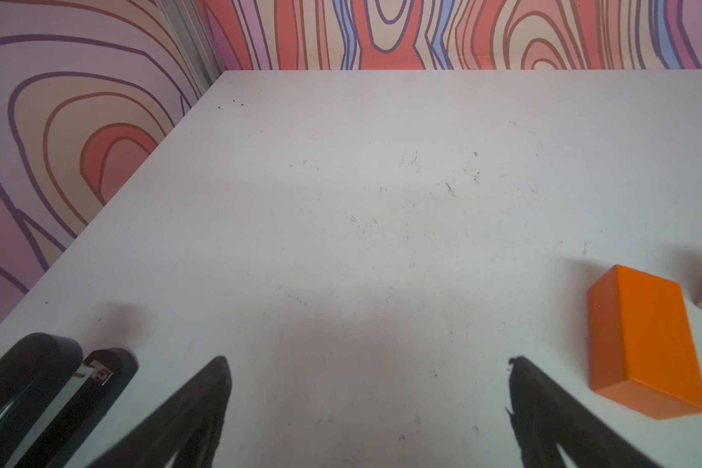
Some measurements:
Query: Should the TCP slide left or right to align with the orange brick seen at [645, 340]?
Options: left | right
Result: right
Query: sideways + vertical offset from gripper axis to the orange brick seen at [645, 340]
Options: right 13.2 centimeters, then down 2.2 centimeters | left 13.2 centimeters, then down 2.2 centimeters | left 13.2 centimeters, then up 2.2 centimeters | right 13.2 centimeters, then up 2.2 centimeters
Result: right 13.2 centimeters, then down 2.2 centimeters
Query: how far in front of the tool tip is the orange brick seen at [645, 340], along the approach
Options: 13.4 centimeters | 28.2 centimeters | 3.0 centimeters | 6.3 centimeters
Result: 3.0 centimeters
